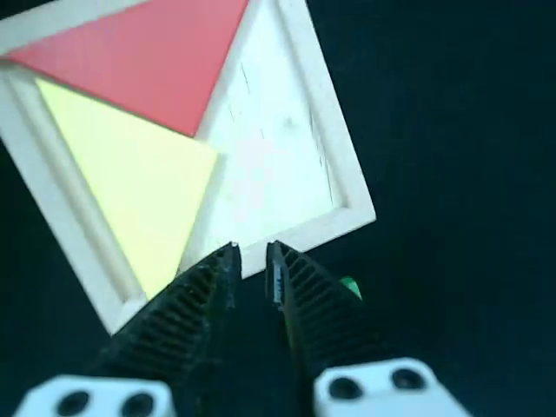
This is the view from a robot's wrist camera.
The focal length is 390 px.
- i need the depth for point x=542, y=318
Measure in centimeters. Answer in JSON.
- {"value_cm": 21.7}
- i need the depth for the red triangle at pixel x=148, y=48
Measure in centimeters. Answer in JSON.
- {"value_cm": 14.3}
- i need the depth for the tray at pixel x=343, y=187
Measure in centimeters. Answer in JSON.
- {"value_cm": 17.0}
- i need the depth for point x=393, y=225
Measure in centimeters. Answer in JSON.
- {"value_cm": 18.6}
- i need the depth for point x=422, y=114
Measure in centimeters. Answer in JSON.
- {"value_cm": 17.9}
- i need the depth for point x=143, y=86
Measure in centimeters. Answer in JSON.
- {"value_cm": 14.5}
